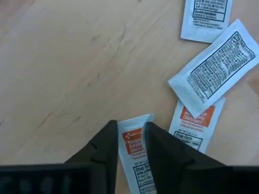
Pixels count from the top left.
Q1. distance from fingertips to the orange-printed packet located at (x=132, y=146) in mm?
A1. 12 mm

